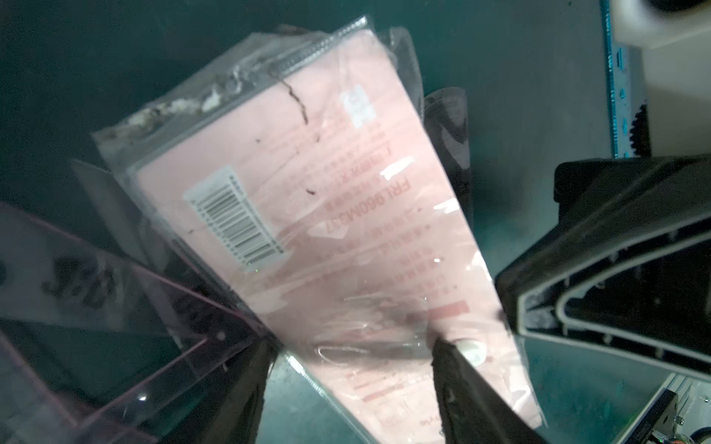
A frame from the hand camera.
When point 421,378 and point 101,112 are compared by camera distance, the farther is point 421,378.
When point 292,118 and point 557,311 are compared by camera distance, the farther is point 557,311.
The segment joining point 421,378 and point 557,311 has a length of 5 cm.
